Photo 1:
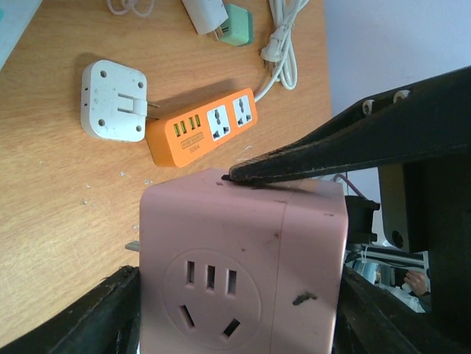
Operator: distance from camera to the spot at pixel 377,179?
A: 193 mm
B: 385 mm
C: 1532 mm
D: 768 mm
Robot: D
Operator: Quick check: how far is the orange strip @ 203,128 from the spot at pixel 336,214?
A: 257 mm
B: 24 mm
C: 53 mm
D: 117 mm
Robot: A
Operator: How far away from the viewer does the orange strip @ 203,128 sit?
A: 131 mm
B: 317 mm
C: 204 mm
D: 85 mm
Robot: B
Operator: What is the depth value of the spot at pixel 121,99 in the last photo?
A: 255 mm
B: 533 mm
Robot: A
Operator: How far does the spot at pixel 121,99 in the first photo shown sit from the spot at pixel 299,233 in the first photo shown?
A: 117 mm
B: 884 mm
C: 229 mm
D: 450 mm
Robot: C
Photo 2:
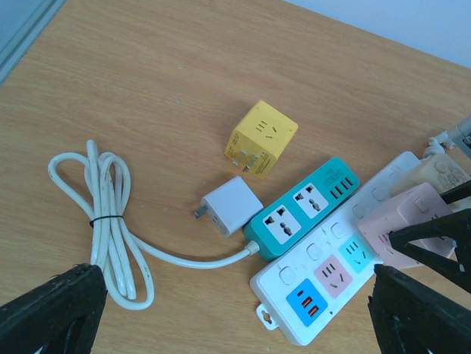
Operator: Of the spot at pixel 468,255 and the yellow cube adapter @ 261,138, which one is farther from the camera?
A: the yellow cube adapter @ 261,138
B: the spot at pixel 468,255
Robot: A
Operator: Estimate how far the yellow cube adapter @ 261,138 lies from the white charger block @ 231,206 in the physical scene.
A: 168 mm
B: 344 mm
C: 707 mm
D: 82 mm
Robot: D
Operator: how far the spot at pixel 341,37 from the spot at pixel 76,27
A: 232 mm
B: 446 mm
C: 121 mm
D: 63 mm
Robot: B
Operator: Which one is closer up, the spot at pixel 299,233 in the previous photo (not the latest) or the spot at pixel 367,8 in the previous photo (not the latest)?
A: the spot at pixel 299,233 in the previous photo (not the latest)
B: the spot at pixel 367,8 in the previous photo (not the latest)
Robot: A
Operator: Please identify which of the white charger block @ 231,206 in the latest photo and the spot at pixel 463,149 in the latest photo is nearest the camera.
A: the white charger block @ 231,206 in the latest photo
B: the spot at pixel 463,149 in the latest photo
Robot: B
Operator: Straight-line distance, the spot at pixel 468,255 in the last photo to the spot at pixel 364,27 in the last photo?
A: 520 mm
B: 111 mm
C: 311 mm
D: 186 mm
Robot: A
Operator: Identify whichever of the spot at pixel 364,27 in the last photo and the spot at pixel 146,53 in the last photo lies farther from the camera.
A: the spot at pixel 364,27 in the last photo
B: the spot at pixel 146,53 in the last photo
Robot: A
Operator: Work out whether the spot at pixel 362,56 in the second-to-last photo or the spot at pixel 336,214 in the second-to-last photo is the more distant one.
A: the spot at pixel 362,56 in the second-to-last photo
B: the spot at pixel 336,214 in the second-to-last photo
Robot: A
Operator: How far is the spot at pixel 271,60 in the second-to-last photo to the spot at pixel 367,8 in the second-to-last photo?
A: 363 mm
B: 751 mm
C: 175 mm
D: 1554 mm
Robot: A
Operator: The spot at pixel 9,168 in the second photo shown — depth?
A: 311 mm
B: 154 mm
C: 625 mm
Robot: A
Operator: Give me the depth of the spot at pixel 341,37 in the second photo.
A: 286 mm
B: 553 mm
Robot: B
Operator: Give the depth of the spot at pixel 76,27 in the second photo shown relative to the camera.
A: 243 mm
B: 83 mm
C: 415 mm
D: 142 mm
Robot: C
